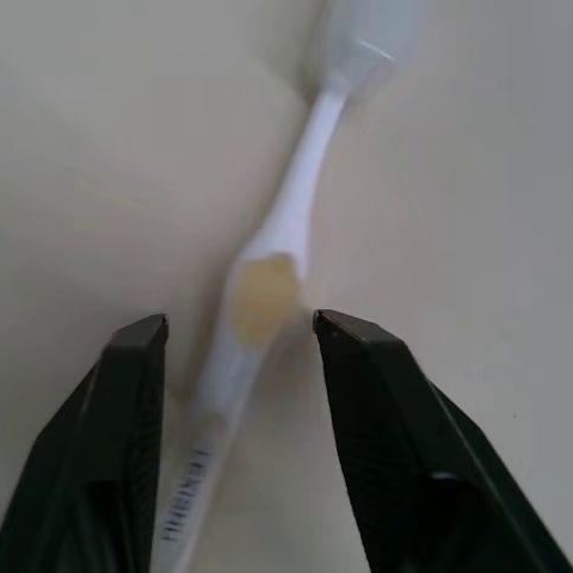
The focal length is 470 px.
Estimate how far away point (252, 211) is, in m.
0.108
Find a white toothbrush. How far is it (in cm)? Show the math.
Location: (361, 36)
Opposite edges: (233, 264), (300, 292)
Apparent span = √((300 − 233)² + (292 − 264)²) = 73 px
Actual span ≈ 1.5 cm
Depth = focal length × actual span ÷ apparent span = 470 × 1.5 ÷ 73 = 9.7 cm
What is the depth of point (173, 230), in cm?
10.7
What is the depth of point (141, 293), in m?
0.105
